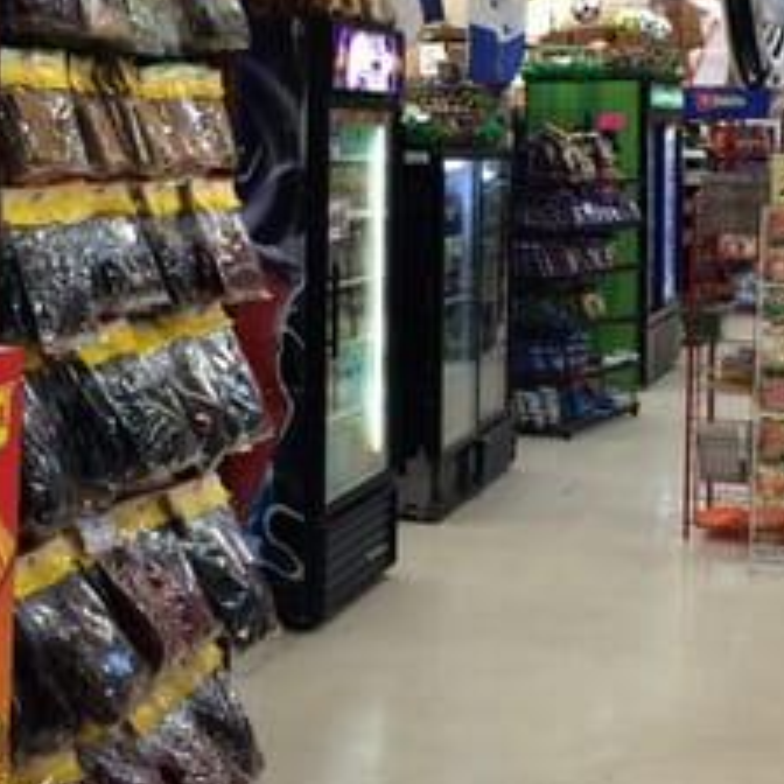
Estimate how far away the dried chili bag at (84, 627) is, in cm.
319.5
